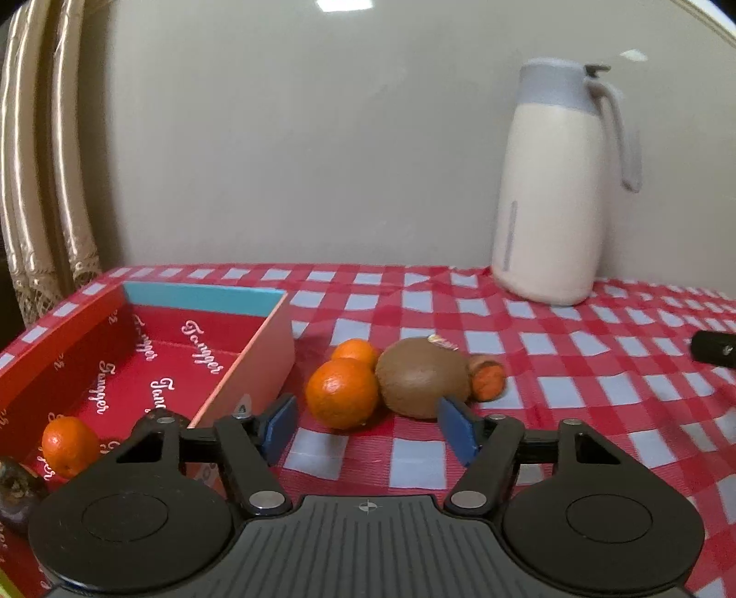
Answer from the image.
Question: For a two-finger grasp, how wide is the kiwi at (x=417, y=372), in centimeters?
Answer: About 5.2cm.

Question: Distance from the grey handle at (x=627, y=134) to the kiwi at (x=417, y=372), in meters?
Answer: About 0.280m.

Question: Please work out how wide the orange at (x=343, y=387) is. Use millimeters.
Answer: About 39mm.

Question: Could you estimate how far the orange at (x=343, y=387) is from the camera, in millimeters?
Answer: About 180mm.

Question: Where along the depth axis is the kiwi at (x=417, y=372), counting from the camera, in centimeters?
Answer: About 19.0cm.

